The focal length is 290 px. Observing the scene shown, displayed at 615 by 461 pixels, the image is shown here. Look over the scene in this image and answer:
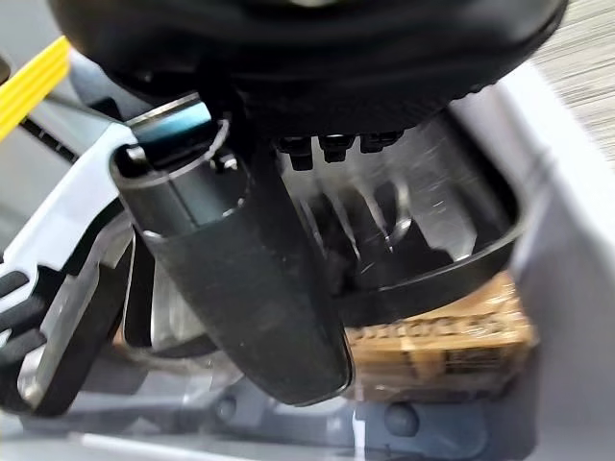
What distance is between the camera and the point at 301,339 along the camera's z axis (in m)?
0.091

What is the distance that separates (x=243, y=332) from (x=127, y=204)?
0.045 m

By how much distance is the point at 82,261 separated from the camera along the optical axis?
0.376 metres

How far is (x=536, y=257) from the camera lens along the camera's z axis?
17.6 cm

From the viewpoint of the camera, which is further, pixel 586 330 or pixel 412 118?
pixel 586 330

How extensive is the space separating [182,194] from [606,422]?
220 mm

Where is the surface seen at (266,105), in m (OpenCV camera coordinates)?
(-0.009, -0.029, 0.063)

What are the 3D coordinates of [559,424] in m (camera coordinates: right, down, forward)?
(0.159, 0.117, 0.181)

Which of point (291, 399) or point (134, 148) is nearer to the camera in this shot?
point (134, 148)

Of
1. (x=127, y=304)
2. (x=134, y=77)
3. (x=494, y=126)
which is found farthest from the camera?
(x=127, y=304)

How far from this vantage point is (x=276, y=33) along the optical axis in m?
0.048

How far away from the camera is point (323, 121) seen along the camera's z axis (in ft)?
0.226

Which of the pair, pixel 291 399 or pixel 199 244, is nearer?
pixel 199 244

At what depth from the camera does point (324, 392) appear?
106 mm

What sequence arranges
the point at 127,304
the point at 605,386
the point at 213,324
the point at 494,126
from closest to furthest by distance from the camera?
the point at 213,324, the point at 605,386, the point at 494,126, the point at 127,304

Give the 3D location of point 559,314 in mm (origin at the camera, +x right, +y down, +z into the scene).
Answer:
(145, 43, 167)

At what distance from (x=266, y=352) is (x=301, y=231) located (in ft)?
0.128

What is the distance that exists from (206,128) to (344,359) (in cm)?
8.7

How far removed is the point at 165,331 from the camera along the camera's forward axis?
26.5cm

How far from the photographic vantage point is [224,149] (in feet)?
0.199

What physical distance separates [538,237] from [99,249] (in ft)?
1.362

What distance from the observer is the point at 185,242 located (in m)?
0.067
